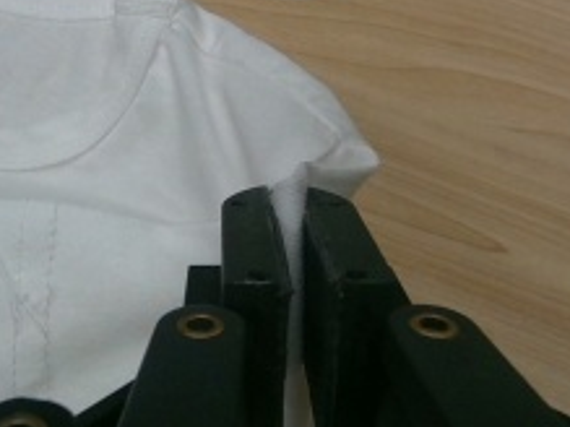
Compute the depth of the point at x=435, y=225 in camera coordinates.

roughly 18 centimeters

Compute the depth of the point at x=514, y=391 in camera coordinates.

roughly 6 centimeters

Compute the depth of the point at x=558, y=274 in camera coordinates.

roughly 17 centimeters

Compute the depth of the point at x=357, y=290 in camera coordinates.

roughly 7 centimeters

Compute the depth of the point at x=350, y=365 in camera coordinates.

roughly 8 centimeters

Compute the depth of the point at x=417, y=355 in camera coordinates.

roughly 6 centimeters

